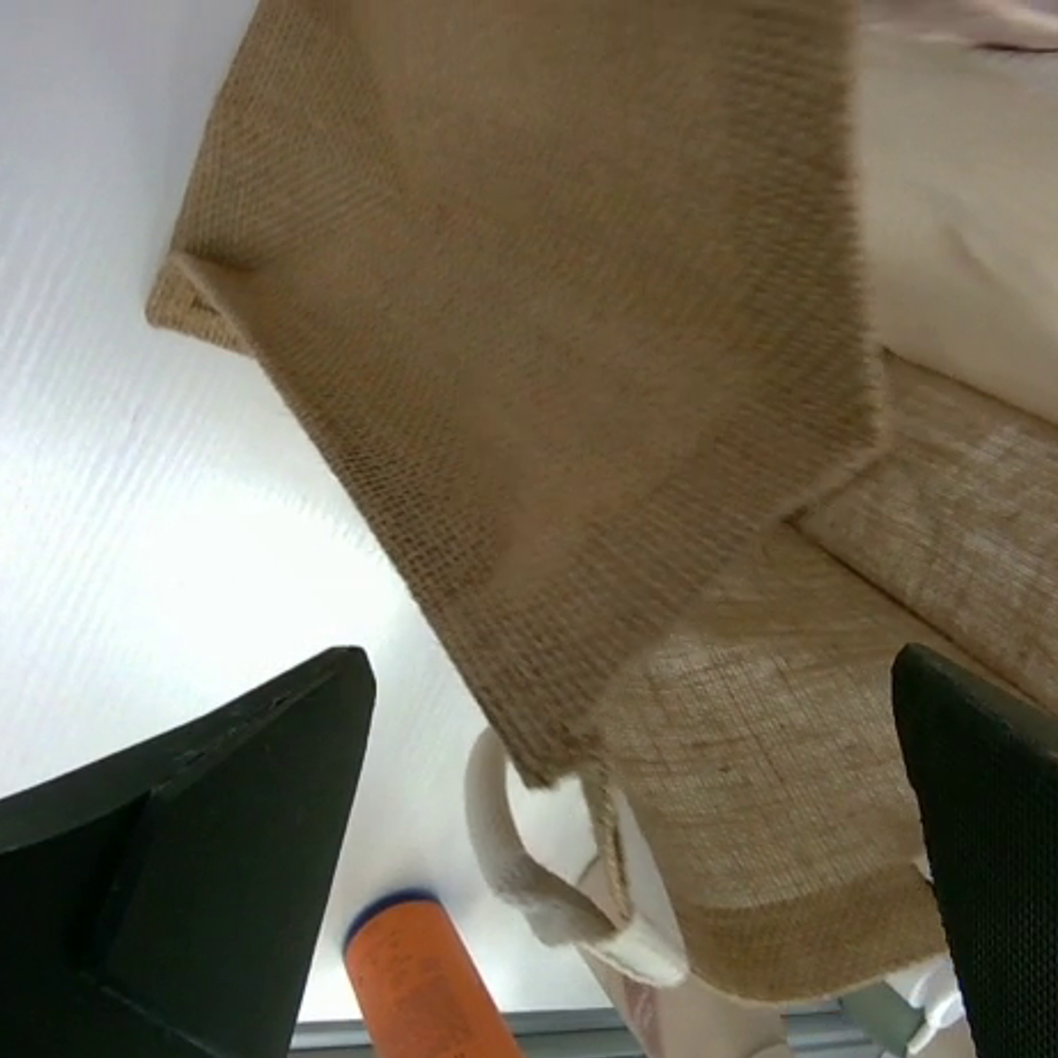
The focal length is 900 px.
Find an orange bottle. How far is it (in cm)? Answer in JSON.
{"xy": [446, 1043], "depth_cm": 37.8}
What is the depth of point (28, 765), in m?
0.33
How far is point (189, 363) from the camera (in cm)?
31.0
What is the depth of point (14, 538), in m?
0.30
